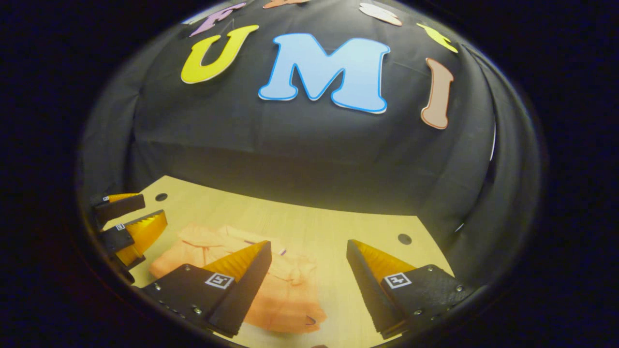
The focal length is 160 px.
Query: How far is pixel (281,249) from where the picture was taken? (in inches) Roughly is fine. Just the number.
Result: 12
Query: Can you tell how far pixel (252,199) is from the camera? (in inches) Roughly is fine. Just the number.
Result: 19
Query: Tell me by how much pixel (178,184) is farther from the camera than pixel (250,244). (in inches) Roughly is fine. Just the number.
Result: 5
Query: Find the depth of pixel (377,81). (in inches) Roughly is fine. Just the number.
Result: 13
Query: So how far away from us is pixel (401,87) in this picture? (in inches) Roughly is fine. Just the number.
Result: 12
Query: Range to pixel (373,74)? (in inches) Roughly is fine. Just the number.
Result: 12
